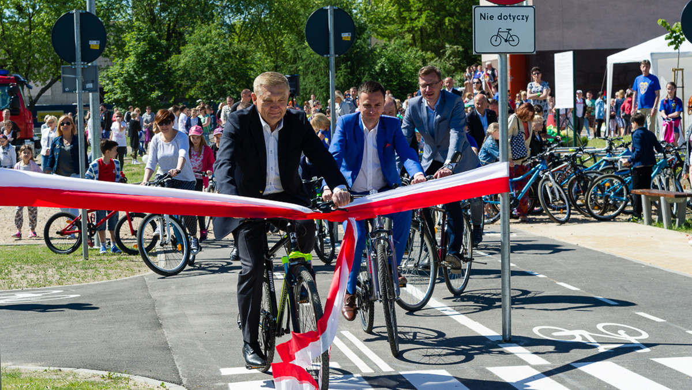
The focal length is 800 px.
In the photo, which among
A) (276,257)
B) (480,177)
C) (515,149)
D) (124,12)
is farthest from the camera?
(124,12)

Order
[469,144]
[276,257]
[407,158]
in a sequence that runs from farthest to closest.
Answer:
[276,257], [469,144], [407,158]

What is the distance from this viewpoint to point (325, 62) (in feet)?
152

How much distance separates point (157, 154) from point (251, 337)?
21.1ft

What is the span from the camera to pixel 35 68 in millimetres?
61062

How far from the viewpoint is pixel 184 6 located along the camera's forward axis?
56.2 metres

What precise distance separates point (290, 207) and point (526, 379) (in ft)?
6.35

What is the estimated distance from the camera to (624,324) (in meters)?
6.78

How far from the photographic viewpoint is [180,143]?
11.2m

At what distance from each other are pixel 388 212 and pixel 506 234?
1.05 meters

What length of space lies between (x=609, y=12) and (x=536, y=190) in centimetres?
2695

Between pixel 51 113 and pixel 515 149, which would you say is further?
pixel 51 113

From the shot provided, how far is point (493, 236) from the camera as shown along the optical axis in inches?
487

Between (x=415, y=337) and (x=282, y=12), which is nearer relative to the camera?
(x=415, y=337)

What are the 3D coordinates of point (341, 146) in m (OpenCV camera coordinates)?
(-0.04, -0.42, 6.89)

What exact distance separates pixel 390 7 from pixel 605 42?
88.3 ft

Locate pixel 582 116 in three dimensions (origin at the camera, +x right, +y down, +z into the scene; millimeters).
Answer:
(8959, -2957, 30453)

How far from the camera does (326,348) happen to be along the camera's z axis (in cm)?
475

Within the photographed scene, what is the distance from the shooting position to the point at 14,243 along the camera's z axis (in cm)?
1345

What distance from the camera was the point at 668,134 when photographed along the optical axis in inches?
728

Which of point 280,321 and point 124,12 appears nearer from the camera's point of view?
point 280,321

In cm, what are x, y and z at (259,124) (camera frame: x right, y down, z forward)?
(-57, -46, 531)

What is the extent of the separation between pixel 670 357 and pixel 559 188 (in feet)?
25.8
